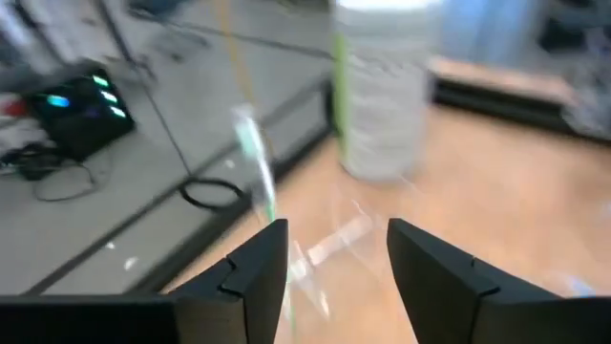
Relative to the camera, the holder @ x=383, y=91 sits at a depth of 0.32 metres.
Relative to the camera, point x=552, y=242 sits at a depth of 0.32 metres.
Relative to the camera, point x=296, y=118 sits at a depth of 2.06 metres.
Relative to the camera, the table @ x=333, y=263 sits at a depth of 0.32 metres.
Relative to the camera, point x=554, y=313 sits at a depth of 0.04 metres.
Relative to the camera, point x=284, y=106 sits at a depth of 2.19 metres.
